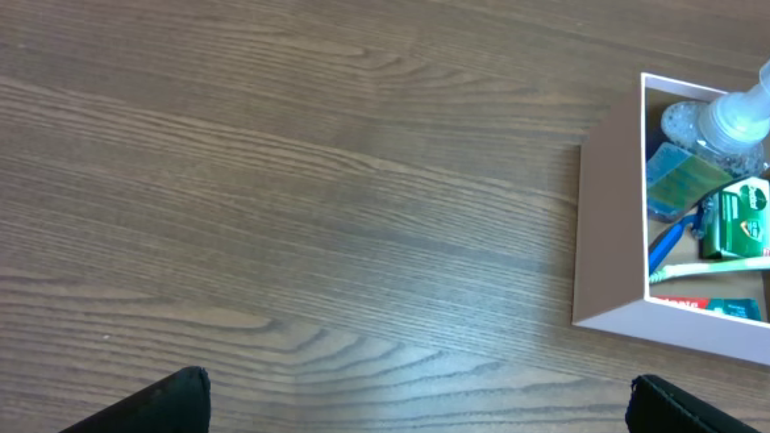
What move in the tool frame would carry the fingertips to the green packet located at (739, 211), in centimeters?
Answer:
Move the gripper 28.7 cm right, 7.5 cm down and 28.6 cm forward.
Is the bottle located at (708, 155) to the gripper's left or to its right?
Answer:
Right for the bottle located at (708, 155).
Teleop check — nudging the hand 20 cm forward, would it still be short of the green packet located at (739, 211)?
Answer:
yes
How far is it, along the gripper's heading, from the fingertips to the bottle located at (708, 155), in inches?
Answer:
Roughly 9.3 in.
